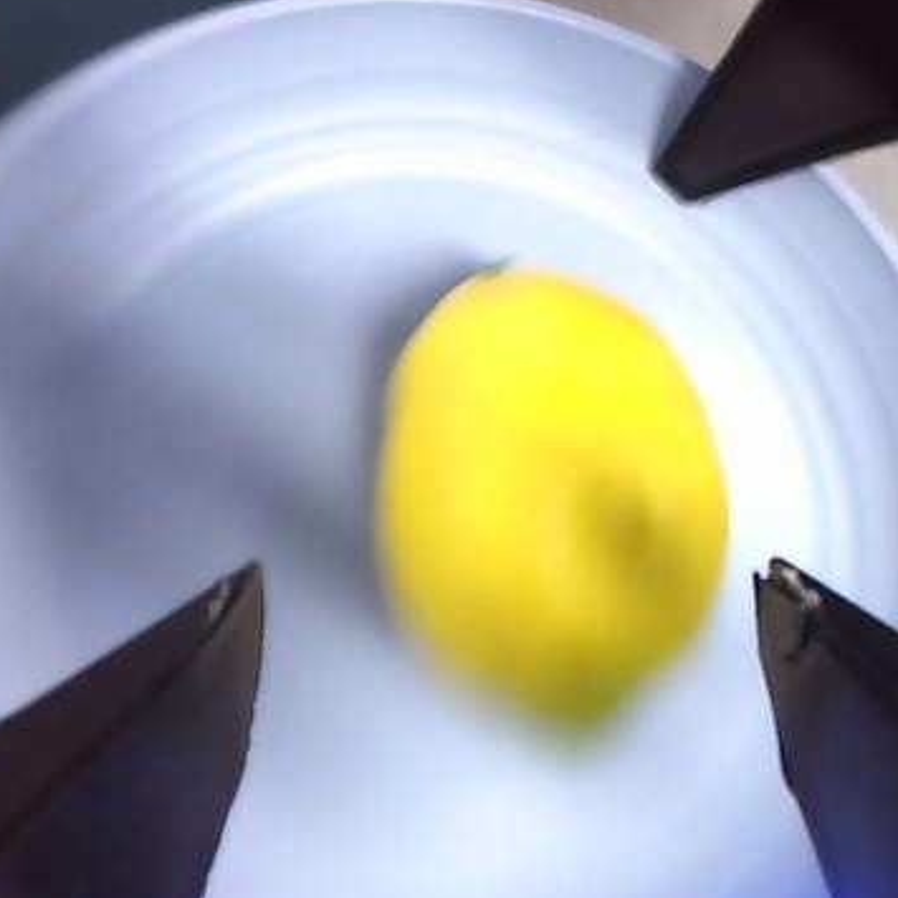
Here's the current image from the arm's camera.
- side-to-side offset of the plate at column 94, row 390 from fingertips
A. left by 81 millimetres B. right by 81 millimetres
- A.
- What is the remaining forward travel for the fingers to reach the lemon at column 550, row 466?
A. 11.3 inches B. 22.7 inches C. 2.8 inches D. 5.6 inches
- C.
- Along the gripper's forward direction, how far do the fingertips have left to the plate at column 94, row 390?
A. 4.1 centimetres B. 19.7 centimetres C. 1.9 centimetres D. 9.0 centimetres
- D.
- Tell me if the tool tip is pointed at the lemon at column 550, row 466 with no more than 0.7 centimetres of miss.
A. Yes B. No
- B.
